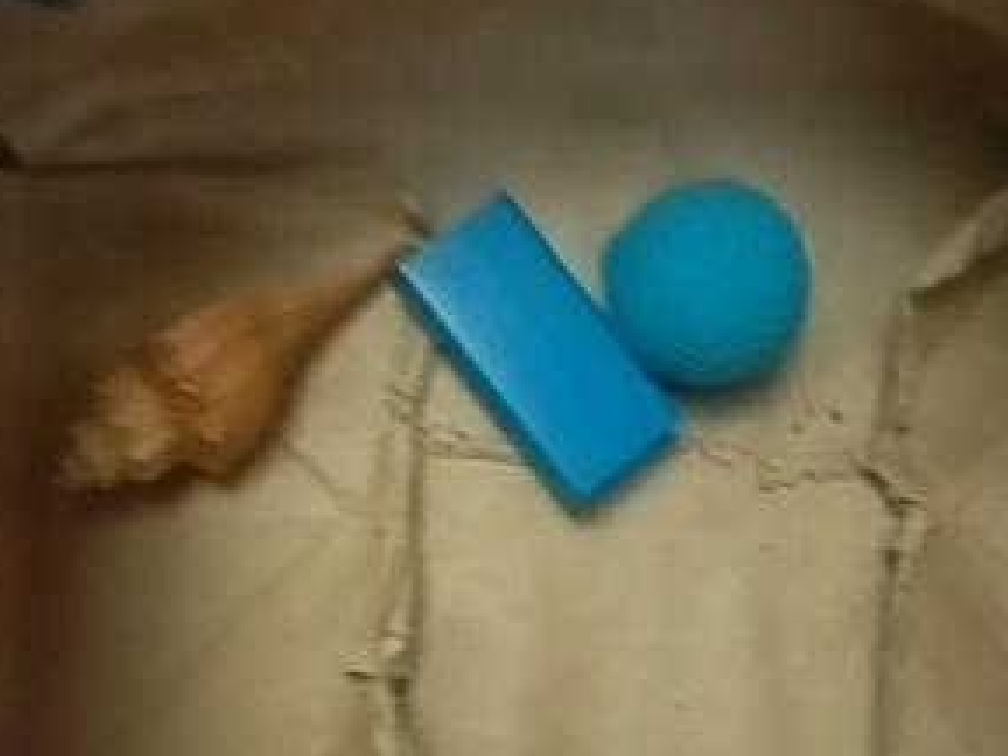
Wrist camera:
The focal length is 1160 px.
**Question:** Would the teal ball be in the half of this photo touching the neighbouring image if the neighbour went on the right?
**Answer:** yes

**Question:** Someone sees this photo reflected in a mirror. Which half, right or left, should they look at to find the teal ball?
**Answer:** left

